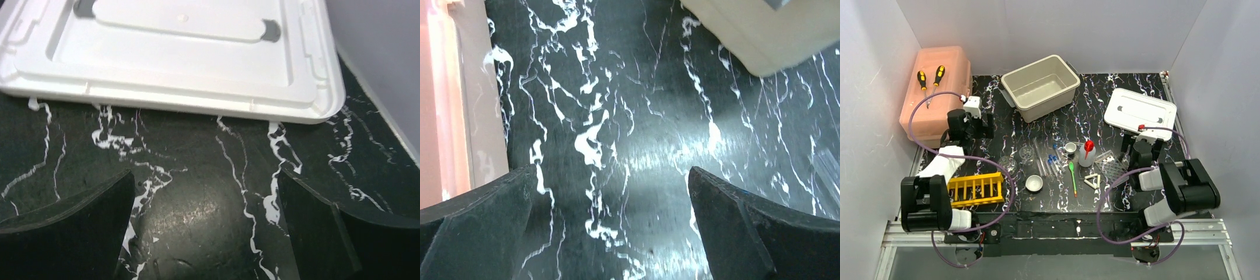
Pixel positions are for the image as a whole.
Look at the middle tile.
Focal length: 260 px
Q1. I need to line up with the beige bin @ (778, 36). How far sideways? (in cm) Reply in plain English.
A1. The left-right offset of the beige bin @ (778, 36) with respect to the end effector is 13.2 cm right.

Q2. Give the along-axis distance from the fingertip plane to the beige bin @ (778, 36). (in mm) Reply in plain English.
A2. The along-axis distance from the fingertips to the beige bin @ (778, 36) works out to 111 mm.

